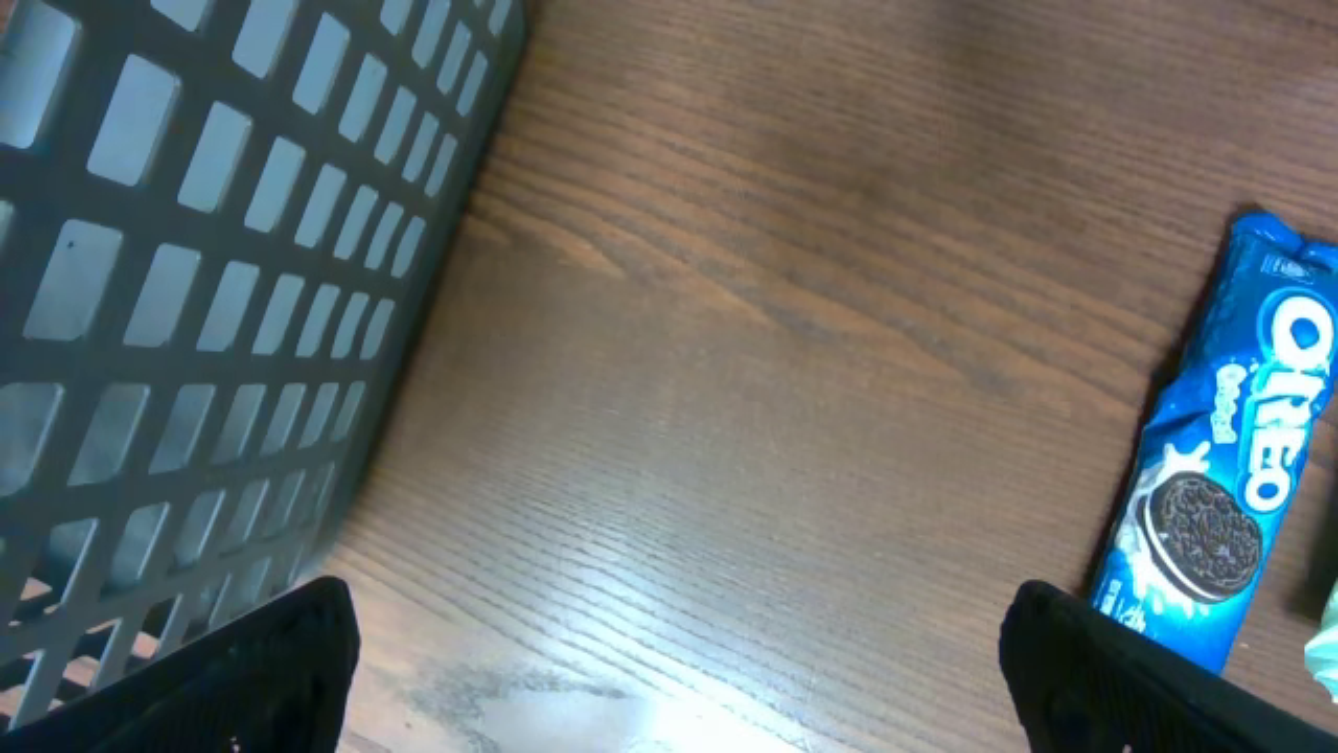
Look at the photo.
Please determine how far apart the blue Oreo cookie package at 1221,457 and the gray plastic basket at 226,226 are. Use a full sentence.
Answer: The Euclidean distance from the blue Oreo cookie package at 1221,457 to the gray plastic basket at 226,226 measures 34.7 centimetres.
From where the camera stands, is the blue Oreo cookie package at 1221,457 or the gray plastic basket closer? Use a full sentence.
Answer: Of the two, the blue Oreo cookie package at 1221,457 and the gray plastic basket, the one nearest the camera is the gray plastic basket.
